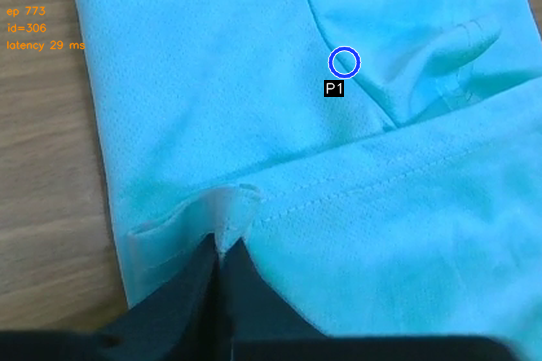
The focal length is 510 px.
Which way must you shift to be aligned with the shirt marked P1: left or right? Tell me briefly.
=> The shirt marked P1? right.
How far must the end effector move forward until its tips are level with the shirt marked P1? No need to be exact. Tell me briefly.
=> The shirt marked P1 is 3 inches ahead.
